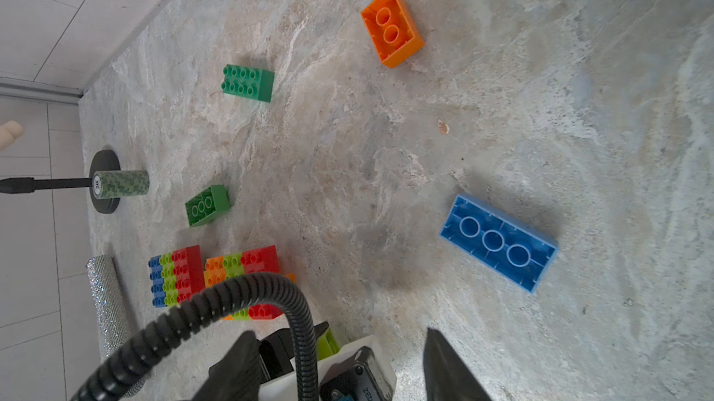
Prompt: How far forward, along the gripper's axis, is the blue brick at pixel <516, 249> from the tips of the jaws, in cm? Roughly is fine. Tell me briefly.
Response: Around 10 cm to go.

Prompt: Tell me the sideways distance I'd have to cover to line up with the blue brick at pixel <516, 249>. Report lengths in cm. Roughly is fine. Answer in a sentence.
Response: I'd say 11 cm right.

